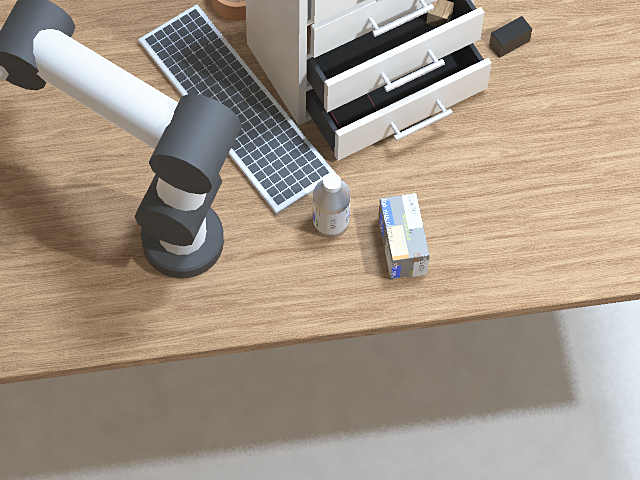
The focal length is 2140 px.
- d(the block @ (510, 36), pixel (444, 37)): 22 centimetres
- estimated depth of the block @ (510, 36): 385 centimetres
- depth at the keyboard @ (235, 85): 383 centimetres
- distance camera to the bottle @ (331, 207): 362 centimetres
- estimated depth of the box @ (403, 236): 364 centimetres
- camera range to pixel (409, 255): 362 centimetres
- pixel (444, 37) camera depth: 368 centimetres
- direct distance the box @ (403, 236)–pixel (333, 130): 23 centimetres
